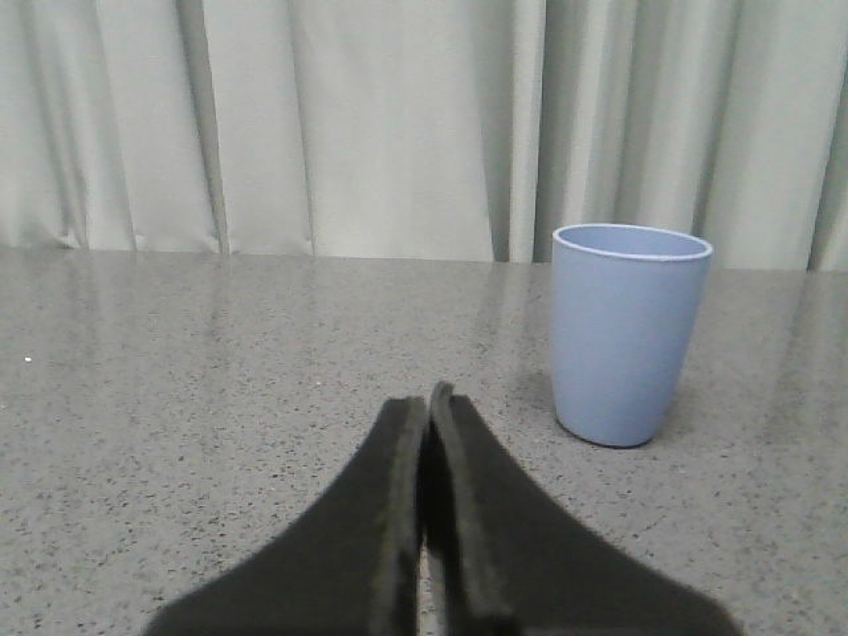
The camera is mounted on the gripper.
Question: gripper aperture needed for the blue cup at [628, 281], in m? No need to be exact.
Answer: Approx. 0.07 m

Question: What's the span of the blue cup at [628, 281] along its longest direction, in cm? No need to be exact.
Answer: Approx. 12 cm

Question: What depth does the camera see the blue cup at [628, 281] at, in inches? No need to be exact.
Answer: Approx. 12 in

